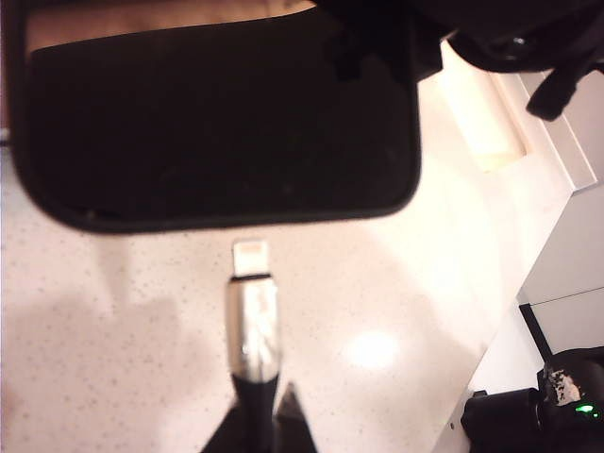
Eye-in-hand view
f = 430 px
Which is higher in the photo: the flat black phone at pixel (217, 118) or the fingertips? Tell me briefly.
In the photo, the flat black phone at pixel (217, 118) appears higher than the fingertips.
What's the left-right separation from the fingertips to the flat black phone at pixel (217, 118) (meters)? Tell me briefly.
Approximately 0.007 m to the left.
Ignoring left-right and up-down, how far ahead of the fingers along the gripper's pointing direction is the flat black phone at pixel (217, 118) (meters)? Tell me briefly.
About 0.011 m.
